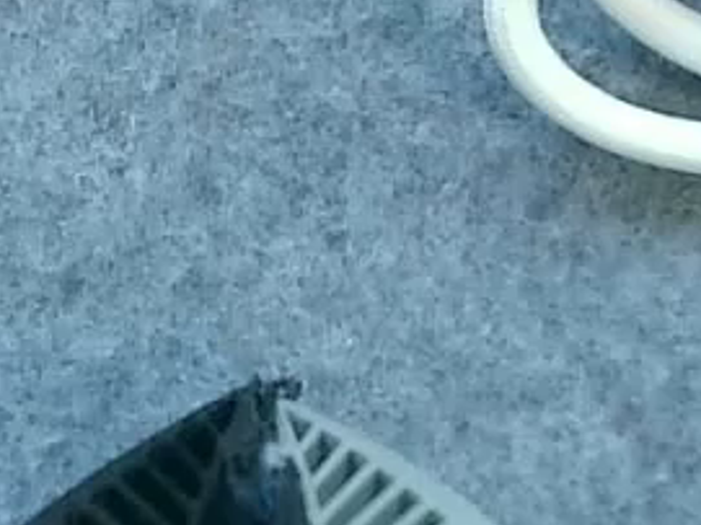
Operator: How far is the surface at column 645, row 148 from me, looking through this camera?
(A) 21.5cm (B) 7.6cm (C) 12.8cm
Robot: C
Operator: How far is the surface at column 469, row 513 from me, looking through this camera?
(A) 10.6cm (B) 15.4cm
Robot: A
Operator: Tell me the distance from the camera to the surface at column 265, row 272.
(A) 26.6cm (B) 49.8cm (C) 93.0cm (D) 14.3cm
Robot: D
Operator: Please tell me the depth of the surface at column 146, row 78 as seen from the camera.
(A) 22.3cm (B) 14.7cm (C) 33.8cm (D) 9.7cm
Robot: B
Operator: Could you estimate how far the surface at column 567, row 130 is from the camera?
(A) 6.4cm (B) 9.3cm (C) 19.8cm (D) 13.6cm
Robot: D
